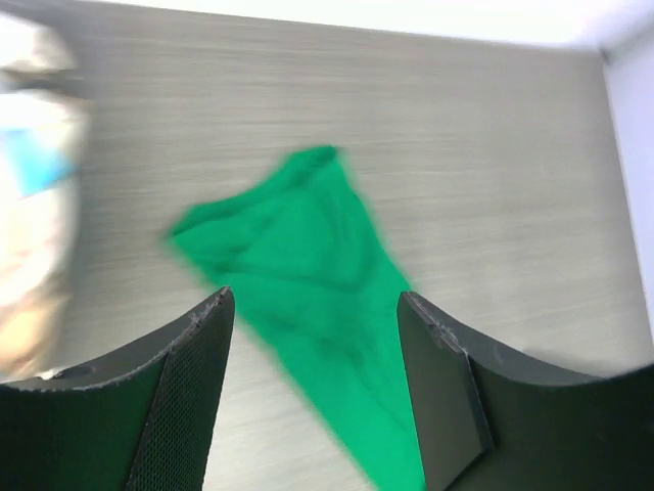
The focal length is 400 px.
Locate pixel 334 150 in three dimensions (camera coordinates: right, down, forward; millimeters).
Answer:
(8, -118, 488)

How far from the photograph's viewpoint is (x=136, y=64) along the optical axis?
16.77 inches

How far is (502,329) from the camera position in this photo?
1.778 ft

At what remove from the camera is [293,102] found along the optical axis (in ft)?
1.571

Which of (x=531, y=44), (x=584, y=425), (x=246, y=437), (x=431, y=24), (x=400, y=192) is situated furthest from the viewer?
(x=531, y=44)

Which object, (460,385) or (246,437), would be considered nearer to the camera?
(460,385)

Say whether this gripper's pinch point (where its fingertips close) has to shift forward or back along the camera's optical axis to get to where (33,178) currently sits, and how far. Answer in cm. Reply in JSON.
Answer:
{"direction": "forward", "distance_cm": 16.1}

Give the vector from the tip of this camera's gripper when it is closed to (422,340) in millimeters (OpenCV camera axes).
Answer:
(30, 8, -35)

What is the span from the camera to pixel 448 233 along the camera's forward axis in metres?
0.530

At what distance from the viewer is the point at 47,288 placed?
1.013ft

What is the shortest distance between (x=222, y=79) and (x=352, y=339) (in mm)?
333

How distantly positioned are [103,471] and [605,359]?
2.340 feet

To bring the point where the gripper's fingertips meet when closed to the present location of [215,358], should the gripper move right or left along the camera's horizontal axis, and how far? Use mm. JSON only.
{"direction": "left", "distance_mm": 30}

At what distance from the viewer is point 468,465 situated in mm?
80

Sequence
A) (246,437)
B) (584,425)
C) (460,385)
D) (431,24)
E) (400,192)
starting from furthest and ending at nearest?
(431,24), (400,192), (246,437), (460,385), (584,425)

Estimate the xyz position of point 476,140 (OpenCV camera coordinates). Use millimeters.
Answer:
(209, -150, 561)

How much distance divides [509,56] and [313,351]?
0.517m

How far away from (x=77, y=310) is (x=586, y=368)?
66.3 centimetres

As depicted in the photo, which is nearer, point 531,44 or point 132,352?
point 132,352

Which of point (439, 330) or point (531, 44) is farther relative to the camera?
point (531, 44)

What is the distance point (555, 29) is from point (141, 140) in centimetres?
62.9

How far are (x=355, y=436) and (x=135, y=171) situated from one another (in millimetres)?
379

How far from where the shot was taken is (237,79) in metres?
0.460

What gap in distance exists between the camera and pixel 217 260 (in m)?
0.430

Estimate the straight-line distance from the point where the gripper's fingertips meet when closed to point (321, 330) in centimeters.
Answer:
31.7

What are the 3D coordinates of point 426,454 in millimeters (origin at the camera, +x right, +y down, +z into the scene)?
(27, 57, 110)

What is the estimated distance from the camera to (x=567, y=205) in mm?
605
